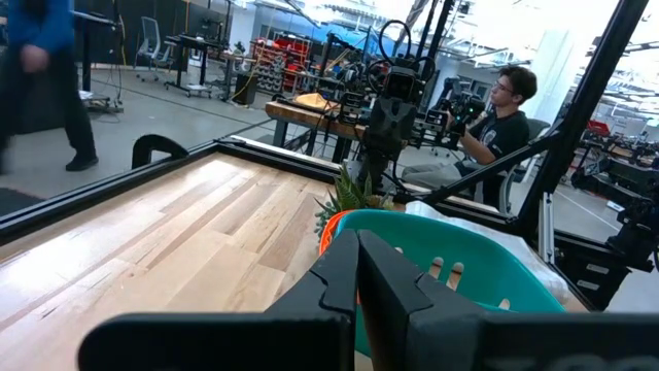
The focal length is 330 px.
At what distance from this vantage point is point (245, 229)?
1.589 feet

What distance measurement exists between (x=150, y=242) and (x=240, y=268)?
113 mm

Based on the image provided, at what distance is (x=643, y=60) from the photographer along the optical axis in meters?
3.76

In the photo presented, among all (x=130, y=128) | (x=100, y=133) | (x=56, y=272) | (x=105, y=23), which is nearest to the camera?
(x=56, y=272)

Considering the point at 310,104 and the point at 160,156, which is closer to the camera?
the point at 160,156

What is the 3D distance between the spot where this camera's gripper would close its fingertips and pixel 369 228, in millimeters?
290

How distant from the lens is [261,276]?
0.39 m

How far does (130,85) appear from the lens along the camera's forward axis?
16.368ft

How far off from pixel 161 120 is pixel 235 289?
12.671ft

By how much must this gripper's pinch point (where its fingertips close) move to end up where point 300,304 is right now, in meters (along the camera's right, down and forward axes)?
(-0.016, 0.002, -0.050)

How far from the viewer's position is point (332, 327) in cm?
3.5

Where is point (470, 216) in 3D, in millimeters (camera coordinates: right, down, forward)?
(316, 65, 760)

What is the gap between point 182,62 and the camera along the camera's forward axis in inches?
191.19

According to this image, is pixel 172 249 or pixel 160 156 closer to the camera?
pixel 172 249

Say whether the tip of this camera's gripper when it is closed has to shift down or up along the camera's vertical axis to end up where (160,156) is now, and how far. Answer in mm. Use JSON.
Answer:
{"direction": "up", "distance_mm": 82}

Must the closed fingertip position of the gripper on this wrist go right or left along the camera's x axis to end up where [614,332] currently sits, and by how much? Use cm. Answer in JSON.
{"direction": "right", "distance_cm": 2.0}

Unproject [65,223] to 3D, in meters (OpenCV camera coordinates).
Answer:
(-0.316, 0.041, 0.391)

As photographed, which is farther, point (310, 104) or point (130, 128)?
point (130, 128)

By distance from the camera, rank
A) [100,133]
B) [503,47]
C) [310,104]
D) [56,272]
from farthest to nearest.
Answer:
[503,47], [100,133], [310,104], [56,272]

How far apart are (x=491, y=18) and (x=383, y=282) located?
490.2cm

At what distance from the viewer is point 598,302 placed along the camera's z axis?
77.4cm

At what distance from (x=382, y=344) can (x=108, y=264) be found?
14.54 inches

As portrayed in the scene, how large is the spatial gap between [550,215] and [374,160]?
15.37 inches

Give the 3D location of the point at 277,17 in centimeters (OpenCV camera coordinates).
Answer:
(-75.1, -237.2, 459.1)

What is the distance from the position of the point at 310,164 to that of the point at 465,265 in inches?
19.62

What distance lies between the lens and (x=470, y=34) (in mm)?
4140

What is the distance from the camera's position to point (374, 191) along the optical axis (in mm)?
753
